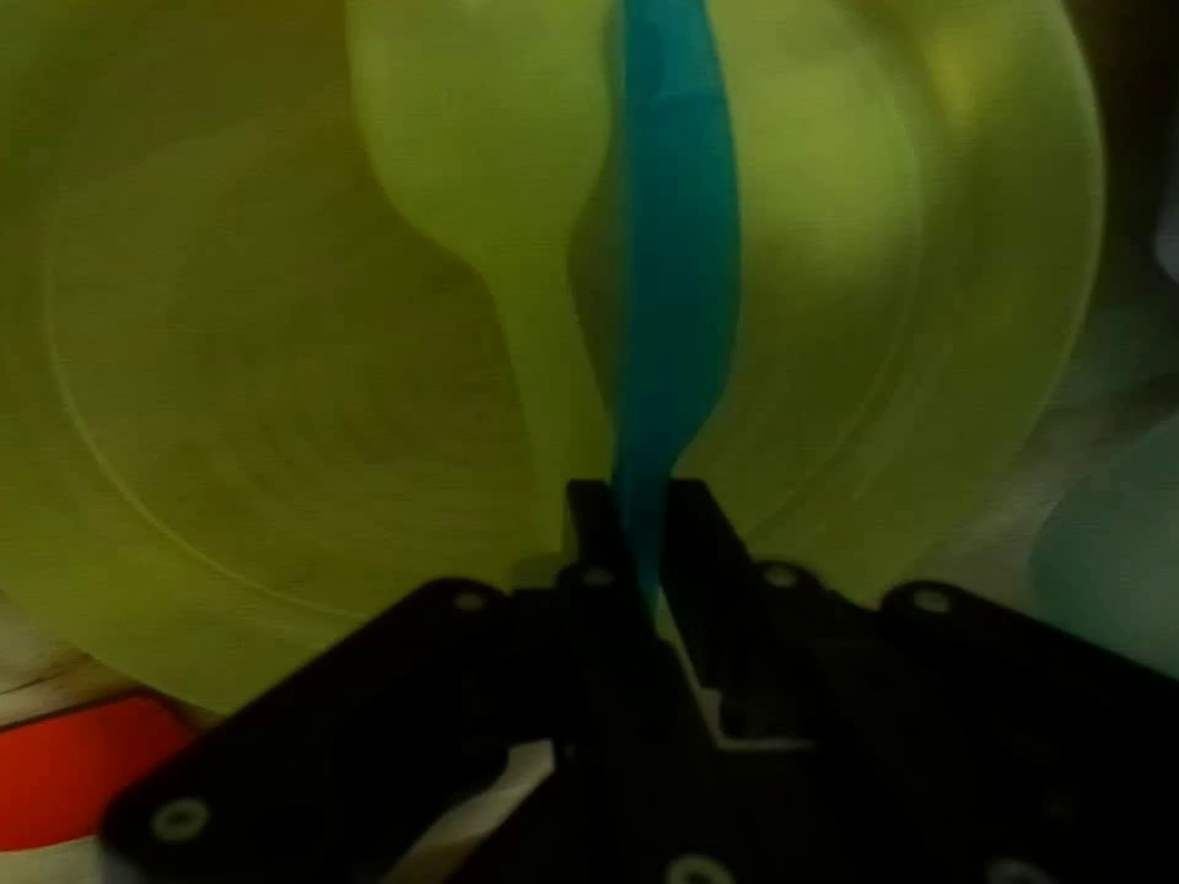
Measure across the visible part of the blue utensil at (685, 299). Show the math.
True size ≈ 2.0 cm
Endpoints: (621, 298), (738, 300)
Apparent size = √((738 - 621)² + (300 - 298)²) = 117 px
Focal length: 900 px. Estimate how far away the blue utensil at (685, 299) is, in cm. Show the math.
Depth = focal length × true size / apparent size = 900 × 2.0 / 117 = 15.4 cm
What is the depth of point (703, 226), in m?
0.143
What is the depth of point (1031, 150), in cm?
12.9
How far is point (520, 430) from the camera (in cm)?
17.3
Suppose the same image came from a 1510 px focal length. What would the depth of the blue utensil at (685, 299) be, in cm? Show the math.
Depth = focal length × true size / apparent size = 1510 × 2.0 / 117 = 25.8 cm
